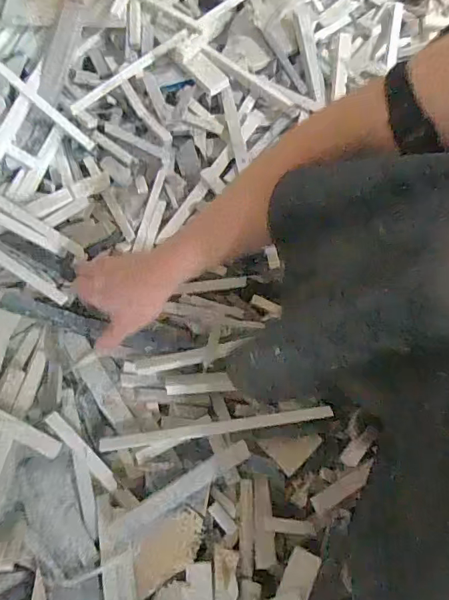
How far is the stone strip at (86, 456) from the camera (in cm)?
48.2
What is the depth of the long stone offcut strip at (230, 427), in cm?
50.9
